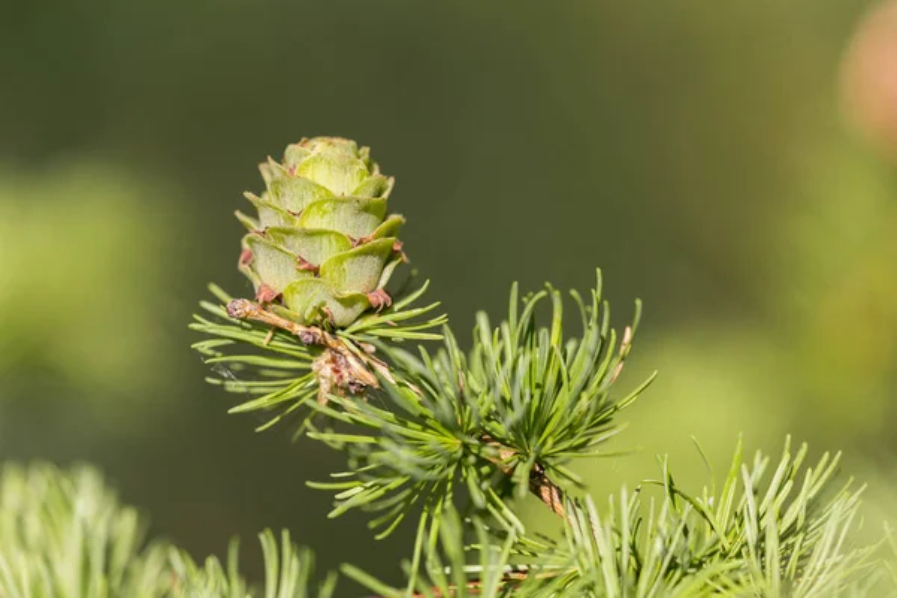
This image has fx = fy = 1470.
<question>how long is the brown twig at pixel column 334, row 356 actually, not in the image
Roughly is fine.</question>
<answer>I'd guess 1 in.</answer>
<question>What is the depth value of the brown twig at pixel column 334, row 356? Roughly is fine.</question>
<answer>8 in.</answer>
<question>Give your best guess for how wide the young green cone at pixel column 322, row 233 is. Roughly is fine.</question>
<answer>It measures about 1 in.</answer>
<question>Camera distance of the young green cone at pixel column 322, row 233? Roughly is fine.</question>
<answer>That's 8 in.</answer>
